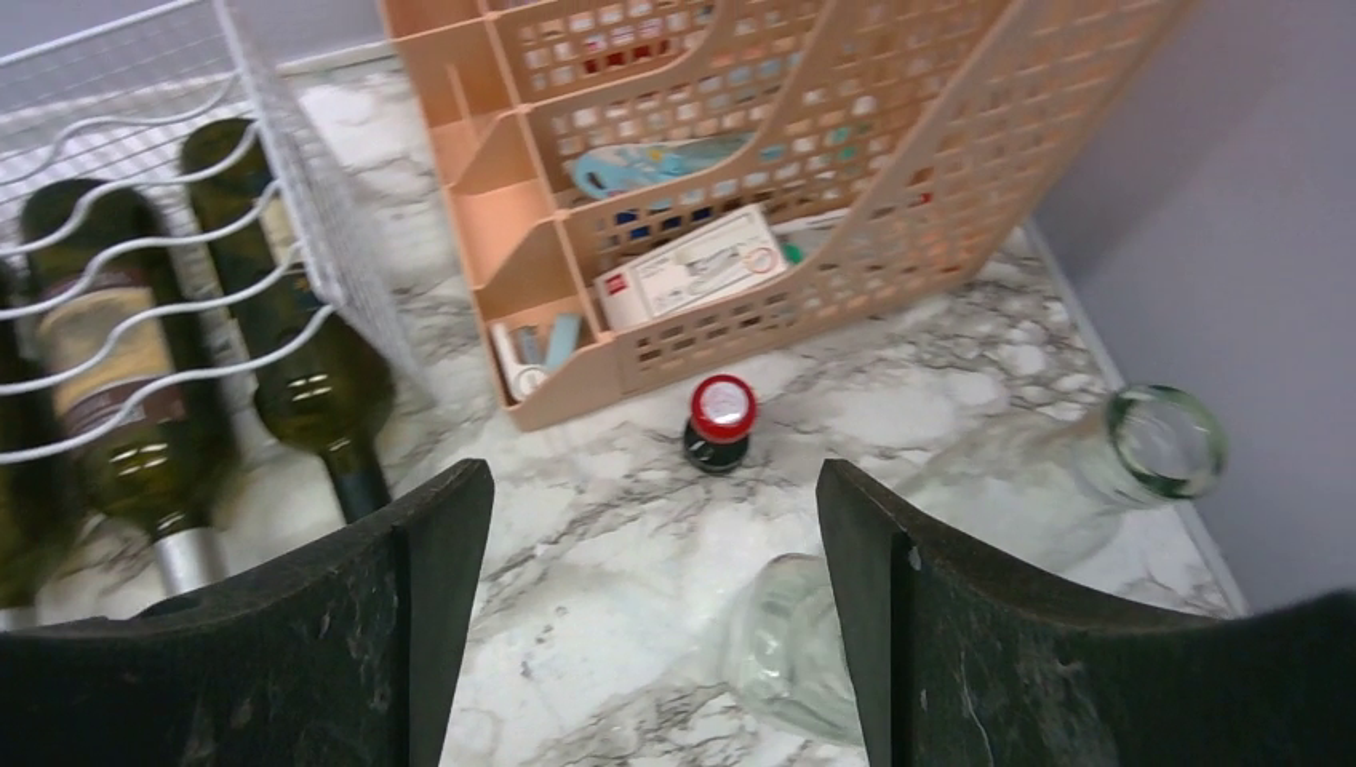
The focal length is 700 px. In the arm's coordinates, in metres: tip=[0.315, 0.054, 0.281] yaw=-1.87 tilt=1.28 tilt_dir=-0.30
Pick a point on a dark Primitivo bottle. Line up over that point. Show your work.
Dark Primitivo bottle: pixel (40, 507)
Spot straight below the gripper: (679, 607)
Gap right in the image ≈ -0.332 m
Gap up in the image ≈ 0.045 m
Image right, in the arm's axes = (cos(yaw), sin(yaw)) = (cos(-1.87), sin(-1.87)) = (-0.295, -0.956)
Image up, in the arm's axes = (-sin(yaw), cos(yaw)) = (0.956, -0.295)
Move = gap right × image right + gap up × image up = -0.332 × (-0.295, -0.956) + 0.045 × (0.956, -0.295) = (0.141, 0.304) m
Target = tip + move = (0.315, 0.054) + (0.141, 0.304) = (0.456, 0.358) m
Distance to move = √(0.141² + 0.304²) = 0.335 m
Already lined up (within 0.02 m)? 0.335 ≥ 0.02, so no
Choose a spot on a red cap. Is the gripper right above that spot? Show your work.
Red cap: pixel (721, 398)
Spot straight below the gripper: (679, 607)
Gap right in the image ≈ 0.024 m
Gap up in the image ≈ 0.095 m
Image right, in the arm's axes = (cos(yaw), sin(yaw)) = (cos(-1.87), sin(-1.87)) = (-0.295, -0.956)
Image up, in the arm's axes = (-sin(yaw), cos(yaw)) = (0.956, -0.295)
Move = gap right × image right + gap up × image up = 0.024 × (-0.295, -0.956) + 0.095 × (0.956, -0.295) = (0.084, -0.051) m
Target = tip + move = (0.315, 0.054) + (0.084, -0.051) = (0.399, 0.003) m
Distance to move = √(0.084² + (-0.051)²) = 0.098 m
Lined up (within 0.02 m)? 0.098 ≥ 0.02, so no
